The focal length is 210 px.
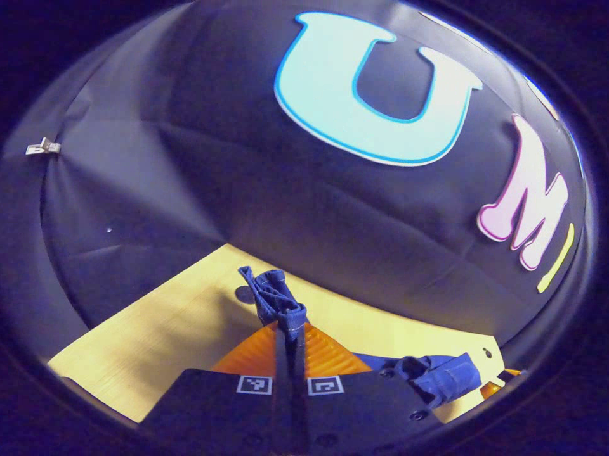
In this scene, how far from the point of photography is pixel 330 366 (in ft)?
0.250

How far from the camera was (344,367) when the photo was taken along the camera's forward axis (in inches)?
2.94

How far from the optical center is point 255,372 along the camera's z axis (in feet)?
0.223

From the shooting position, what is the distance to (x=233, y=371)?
0.219 ft

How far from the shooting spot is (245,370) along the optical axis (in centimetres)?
6.9

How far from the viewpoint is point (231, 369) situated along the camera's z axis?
0.224 feet
